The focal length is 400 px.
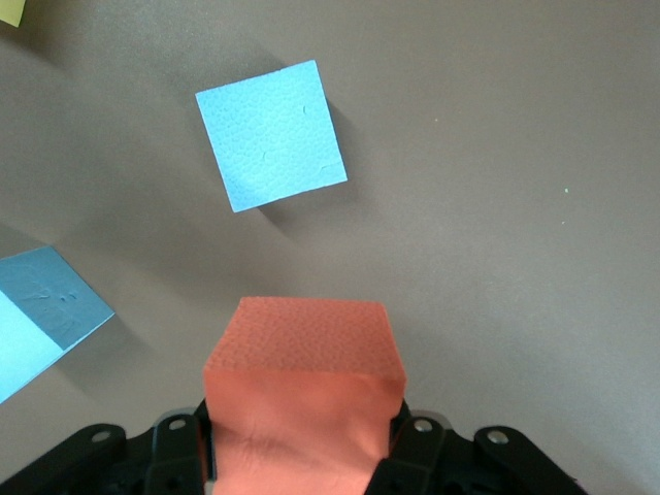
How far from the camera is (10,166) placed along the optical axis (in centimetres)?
24.8

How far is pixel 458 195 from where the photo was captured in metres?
0.265

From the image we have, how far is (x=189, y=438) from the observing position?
0.349 feet

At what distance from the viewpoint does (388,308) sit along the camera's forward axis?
279 mm

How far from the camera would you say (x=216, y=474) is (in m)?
0.126

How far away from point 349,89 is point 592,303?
0.228 m

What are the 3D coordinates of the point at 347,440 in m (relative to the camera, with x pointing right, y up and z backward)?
(0.004, -0.059, -0.124)

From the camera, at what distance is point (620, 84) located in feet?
0.836

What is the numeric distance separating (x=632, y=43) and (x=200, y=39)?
0.268 meters

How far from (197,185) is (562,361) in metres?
0.288

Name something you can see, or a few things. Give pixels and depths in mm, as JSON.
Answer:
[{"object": "orange block", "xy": [301, 382], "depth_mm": 119}]

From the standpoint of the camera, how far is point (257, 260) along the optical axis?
0.267 metres

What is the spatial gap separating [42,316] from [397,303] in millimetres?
213

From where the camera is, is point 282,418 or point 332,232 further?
point 332,232

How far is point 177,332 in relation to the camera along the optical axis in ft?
0.902

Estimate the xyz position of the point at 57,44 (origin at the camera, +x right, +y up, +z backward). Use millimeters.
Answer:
(-163, 122, -235)

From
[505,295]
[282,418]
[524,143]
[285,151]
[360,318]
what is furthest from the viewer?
[505,295]

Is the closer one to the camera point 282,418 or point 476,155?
point 282,418
